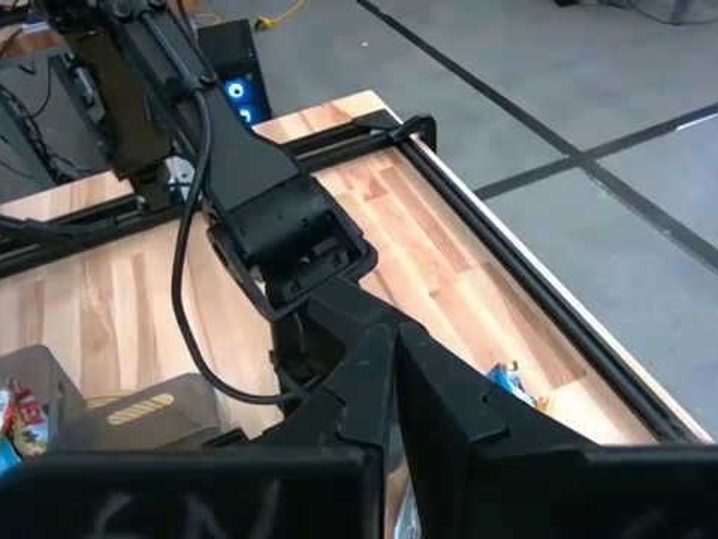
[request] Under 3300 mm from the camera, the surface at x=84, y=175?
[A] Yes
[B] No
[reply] [A]
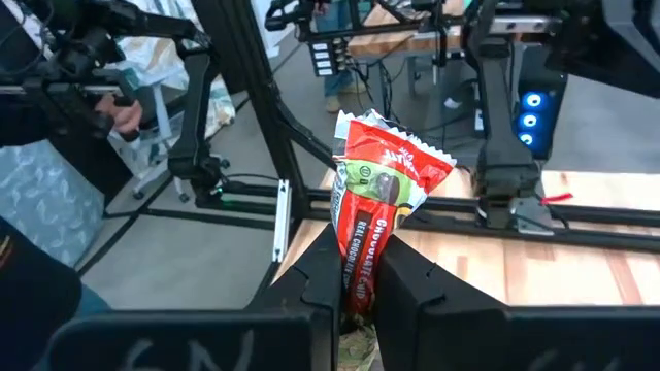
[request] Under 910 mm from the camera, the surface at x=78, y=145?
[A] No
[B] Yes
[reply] [A]
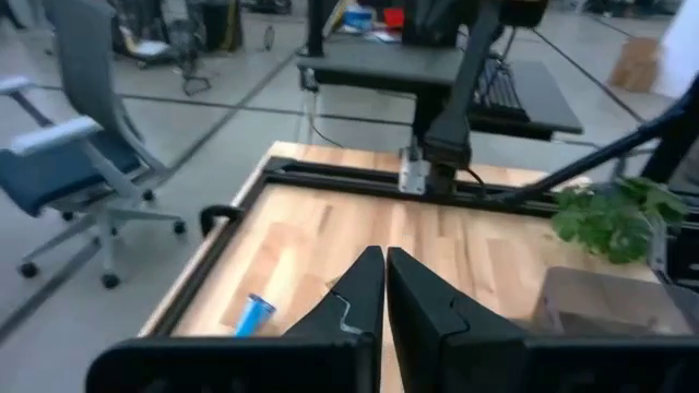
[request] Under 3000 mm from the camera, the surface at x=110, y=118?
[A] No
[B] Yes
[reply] [B]
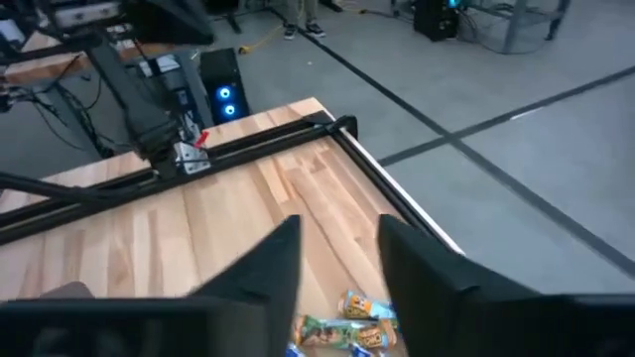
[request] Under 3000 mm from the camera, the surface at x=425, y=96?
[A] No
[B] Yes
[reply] [B]
